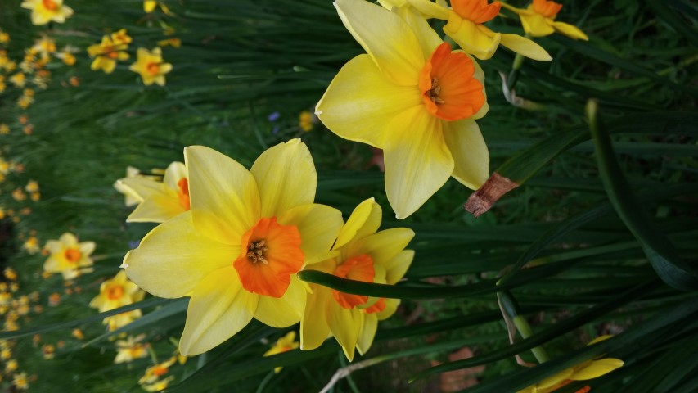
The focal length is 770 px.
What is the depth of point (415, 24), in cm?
28.6
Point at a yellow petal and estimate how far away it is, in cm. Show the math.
Location: (415, 160)
Edges: (407, 216), (422, 106)
Size in pixels = √((422 − 407)² + (216 − 106)²) = 111 px
Real size ≈ 4.1 cm
Distance from the camera = focal length × real size / size in pixels = 770 × 4.1 / 111 = 28.4 cm
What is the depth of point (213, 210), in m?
0.288
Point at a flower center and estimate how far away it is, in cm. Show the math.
Location: (269, 257)
Edges: (258, 293), (279, 223)
Size in pixels = √((279 − 258)² + (293 − 223)²) = 73 px
Real size ≈ 2.7 cm
Distance from the camera = focal length × real size / size in pixels = 770 × 2.7 / 73 = 28.5 cm
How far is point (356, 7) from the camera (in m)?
0.274
